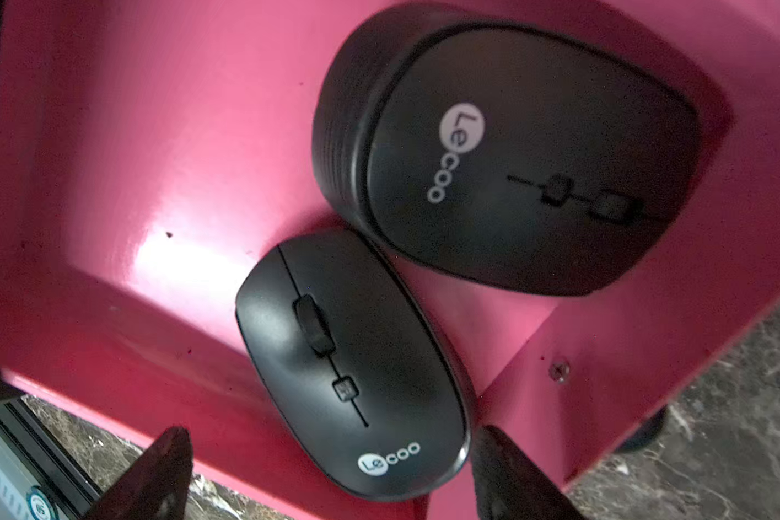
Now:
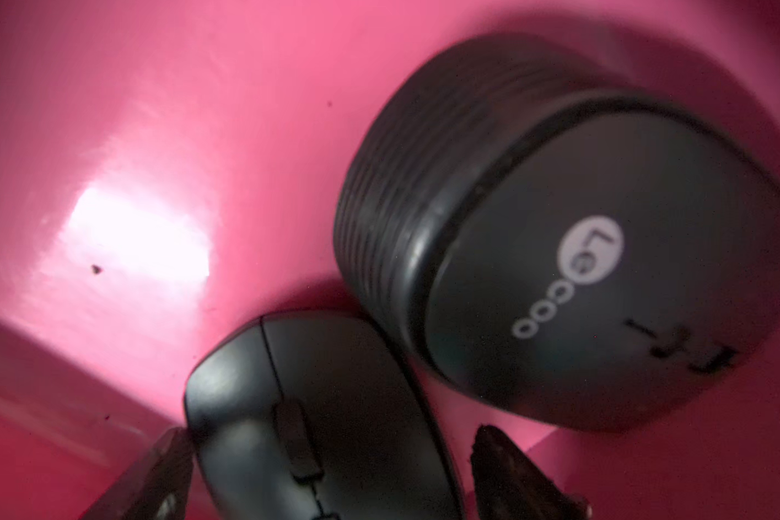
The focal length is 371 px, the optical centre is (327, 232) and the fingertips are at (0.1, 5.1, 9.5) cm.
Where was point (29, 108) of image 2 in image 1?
[118, 131]
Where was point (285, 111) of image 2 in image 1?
[273, 95]
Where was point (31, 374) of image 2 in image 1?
[138, 323]
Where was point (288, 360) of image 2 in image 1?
[300, 268]
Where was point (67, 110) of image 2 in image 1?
[139, 127]
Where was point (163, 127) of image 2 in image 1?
[198, 125]
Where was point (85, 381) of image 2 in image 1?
[172, 323]
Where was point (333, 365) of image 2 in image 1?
[333, 270]
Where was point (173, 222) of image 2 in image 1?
[213, 190]
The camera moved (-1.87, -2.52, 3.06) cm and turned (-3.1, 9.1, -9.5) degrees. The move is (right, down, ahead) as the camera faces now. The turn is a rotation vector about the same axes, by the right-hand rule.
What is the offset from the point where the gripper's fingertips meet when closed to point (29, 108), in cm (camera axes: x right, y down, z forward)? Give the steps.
Same point in image 1: (118, 131)
Lens distortion: small
With the camera's turn undone = (118, 131) rotated by (3.1, -9.1, 9.5) degrees = (52, 54)
Shift in y = 54 - 108 = -54 px
Pixels from centre = 54 - 232 = -178 px
Depth = (focal length * move down - pixels from centre * move ahead) / shift = (371 * (-2.52) - (-178) * 3.06) / (-54) = (-934.92 - (-544.68)) / (-54) = -390.24 / (-54) = 7.2 cm
Right of the camera: about -5.8 cm
Down from the camera: about -2.2 cm
Offset = (right, down, depth) - fingertips = (-5.8, -2.2, 7.2) - (0.1, 5.1, 9.5) = (-5.9, -7.3, -2.3) cm
Between the fingers? no
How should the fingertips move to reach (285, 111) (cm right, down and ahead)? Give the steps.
Same point in image 1: (273, 95)
Lens distortion: small, but non-square pixels can throw off triangulation
Depth: about 7.7 cm
Right of the camera: about -0.9 cm
Down from the camera: about -2.3 cm
Offset = (right, down, depth) - fingertips = (-0.9, -2.3, 7.7) - (0.1, 5.1, 9.5) = (-1.0, -7.4, -1.8) cm
Between the fingers? no
